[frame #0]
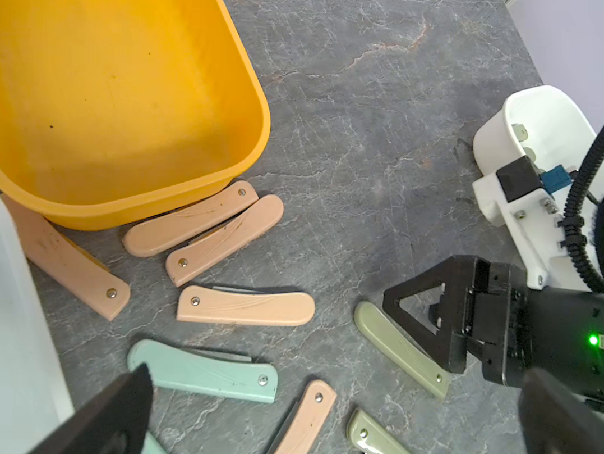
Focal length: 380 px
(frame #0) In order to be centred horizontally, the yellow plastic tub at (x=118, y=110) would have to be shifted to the right.
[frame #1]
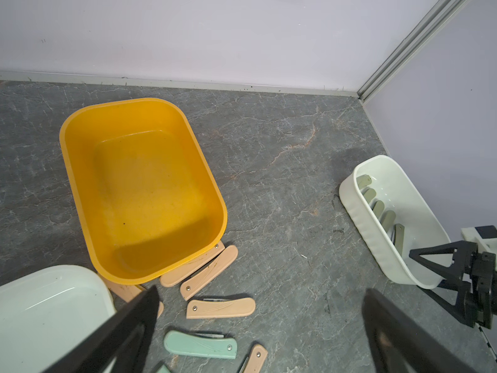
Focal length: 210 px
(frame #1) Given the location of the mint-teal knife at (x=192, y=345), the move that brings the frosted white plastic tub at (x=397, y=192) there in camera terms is 41cm left, 18cm down and 21cm back.
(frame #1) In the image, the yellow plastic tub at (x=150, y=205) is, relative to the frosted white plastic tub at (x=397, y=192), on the left.
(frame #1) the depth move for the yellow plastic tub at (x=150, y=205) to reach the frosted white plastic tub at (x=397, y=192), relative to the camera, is farther
